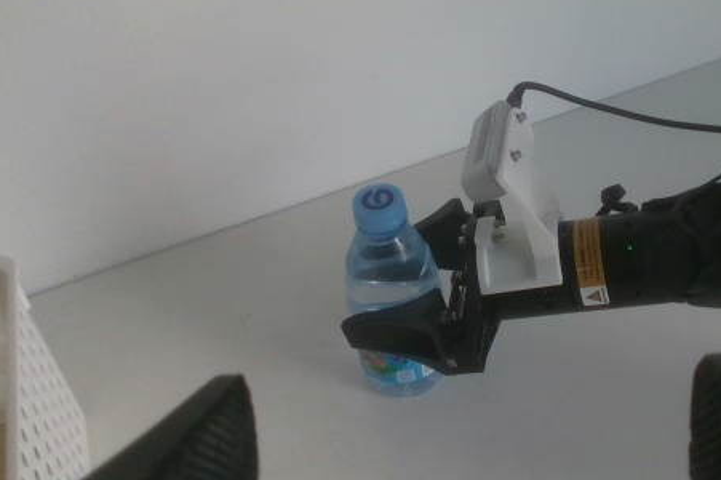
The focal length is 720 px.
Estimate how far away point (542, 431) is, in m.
0.487
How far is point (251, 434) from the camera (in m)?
0.116
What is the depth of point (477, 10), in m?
0.652
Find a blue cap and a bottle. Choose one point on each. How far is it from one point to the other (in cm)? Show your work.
Blue cap: at (381, 207), depth ≈ 43.2 cm
Bottle: at (390, 264), depth ≈ 44.1 cm
Gap in the image plane ≈ 3.5 cm
Depth gap = 44.1 - 43.2 = 0.9 cm
Distance = sqrt(gap in the image plane^2 + depth gap^2) = sqrt(3.5^2 + 0.9^2) = 3.6 cm
